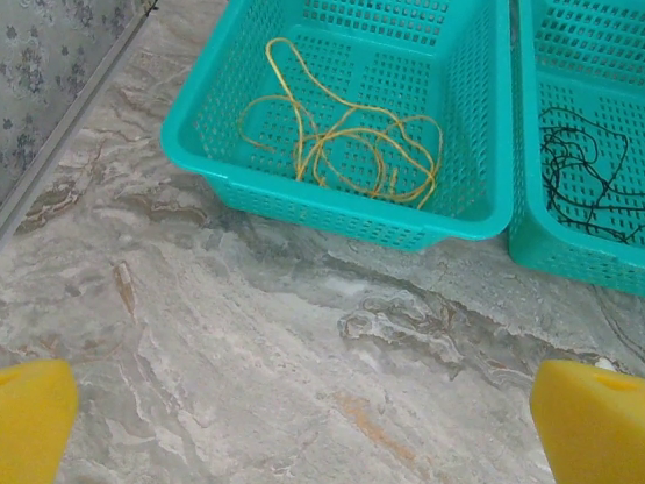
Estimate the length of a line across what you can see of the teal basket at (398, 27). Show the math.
Actual span: about 26.1 cm
Edge pixels: (204, 50), (511, 124)
Span in the image = sqrt((511 - 204)^2 + (124 - 50)^2) = 316 px
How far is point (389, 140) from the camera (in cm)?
46.3
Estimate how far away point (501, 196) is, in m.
0.328
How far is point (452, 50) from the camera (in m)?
0.530
